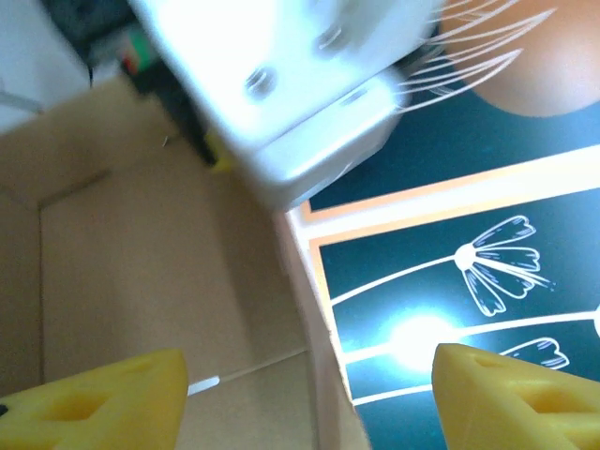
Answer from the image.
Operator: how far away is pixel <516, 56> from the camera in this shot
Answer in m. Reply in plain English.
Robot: Maybe 0.400 meters.
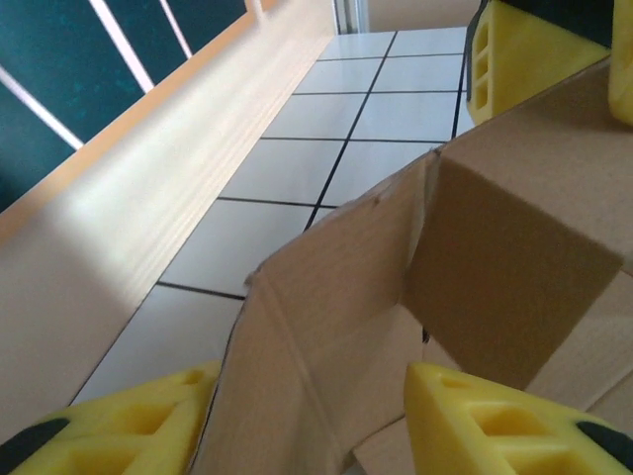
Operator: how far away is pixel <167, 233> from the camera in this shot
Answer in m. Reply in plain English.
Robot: Maybe 0.304 meters.
